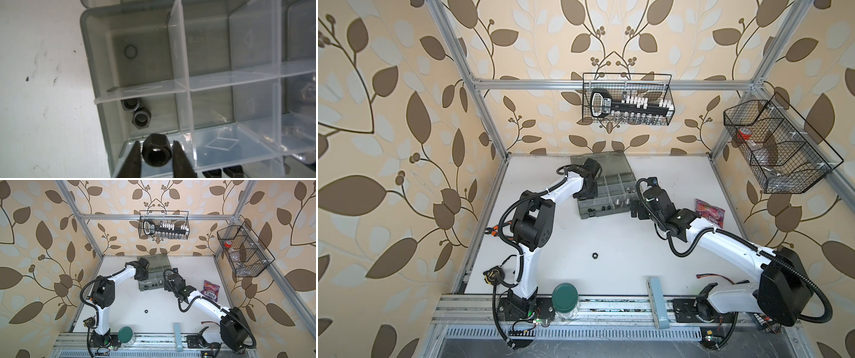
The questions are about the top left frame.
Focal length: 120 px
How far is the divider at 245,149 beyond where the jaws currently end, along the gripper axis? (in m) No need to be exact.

0.01 m

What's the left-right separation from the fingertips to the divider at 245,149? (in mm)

84 mm to the right

